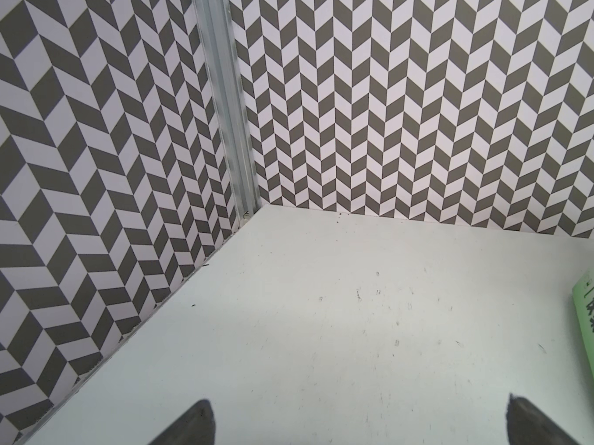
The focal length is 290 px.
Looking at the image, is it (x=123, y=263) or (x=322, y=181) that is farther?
(x=322, y=181)

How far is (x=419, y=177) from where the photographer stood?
451mm

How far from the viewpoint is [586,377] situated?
0.207m

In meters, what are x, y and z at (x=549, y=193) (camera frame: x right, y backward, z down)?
(0.383, -0.392, -0.043)

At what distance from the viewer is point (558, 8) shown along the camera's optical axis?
12.12 inches

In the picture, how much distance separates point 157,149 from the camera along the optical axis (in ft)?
1.317

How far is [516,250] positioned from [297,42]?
0.412 meters

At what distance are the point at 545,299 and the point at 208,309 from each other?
1.222 feet

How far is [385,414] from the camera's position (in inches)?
8.22

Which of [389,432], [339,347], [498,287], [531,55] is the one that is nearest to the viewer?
[389,432]

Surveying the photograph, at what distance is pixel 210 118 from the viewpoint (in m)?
0.490

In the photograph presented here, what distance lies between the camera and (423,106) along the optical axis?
406 mm

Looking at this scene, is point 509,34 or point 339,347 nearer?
point 339,347

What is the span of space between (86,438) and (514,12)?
1.860 ft

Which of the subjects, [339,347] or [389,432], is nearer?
[389,432]

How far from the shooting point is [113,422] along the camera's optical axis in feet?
0.798

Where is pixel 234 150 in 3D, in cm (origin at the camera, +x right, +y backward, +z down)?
(-9.6, -52.2, -11.0)

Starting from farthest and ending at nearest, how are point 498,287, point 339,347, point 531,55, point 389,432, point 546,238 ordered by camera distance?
point 546,238
point 531,55
point 498,287
point 339,347
point 389,432

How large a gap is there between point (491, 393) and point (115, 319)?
0.389 metres

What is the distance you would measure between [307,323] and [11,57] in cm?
30.6

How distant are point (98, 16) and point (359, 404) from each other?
40.3 centimetres

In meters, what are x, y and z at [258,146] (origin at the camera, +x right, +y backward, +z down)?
(-0.057, -0.523, -0.117)

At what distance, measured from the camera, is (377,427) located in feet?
0.662
